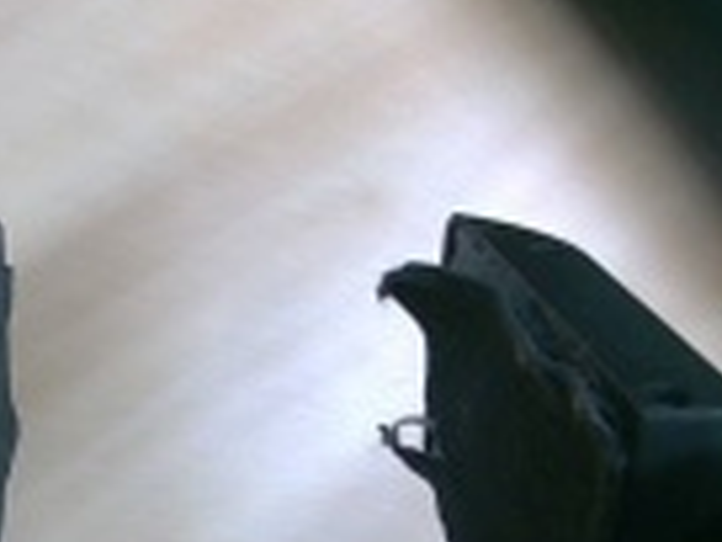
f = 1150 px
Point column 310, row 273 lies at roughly 0.164 metres from the camera.
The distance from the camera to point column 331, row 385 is 0.164 metres.
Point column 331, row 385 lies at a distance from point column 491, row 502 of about 0.061 metres.
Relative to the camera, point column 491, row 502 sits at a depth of 0.105 metres.
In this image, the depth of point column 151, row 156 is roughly 0.157 metres.
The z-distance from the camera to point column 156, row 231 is 0.156 metres.
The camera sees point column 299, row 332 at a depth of 0.163 metres.
